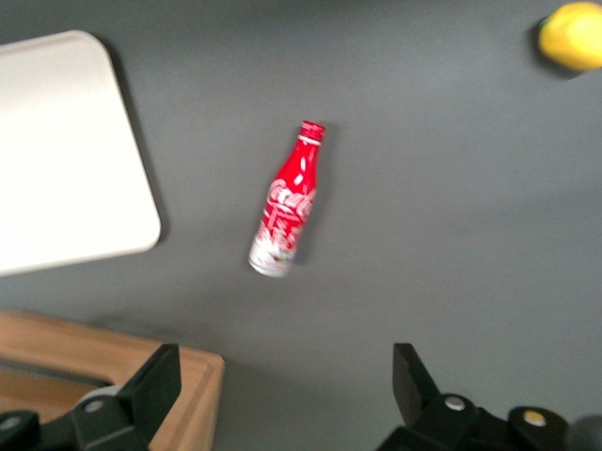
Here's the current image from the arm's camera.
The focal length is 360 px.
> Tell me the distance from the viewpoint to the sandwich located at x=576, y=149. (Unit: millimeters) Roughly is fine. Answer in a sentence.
I'd need a view that shows the sandwich, and this one doesn't.
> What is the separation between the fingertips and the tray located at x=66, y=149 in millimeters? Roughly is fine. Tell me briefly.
Close to 439 mm.
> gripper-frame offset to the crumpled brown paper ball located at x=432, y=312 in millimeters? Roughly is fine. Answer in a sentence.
I can't spot any crumpled brown paper ball.
